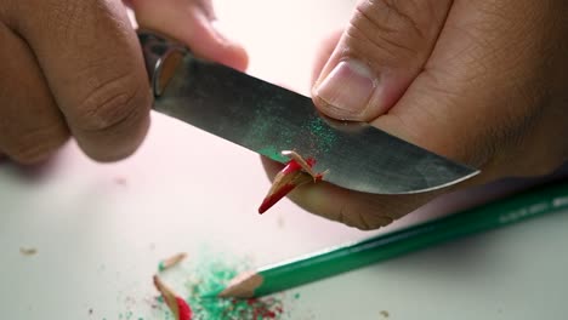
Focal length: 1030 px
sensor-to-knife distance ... 10.2 in
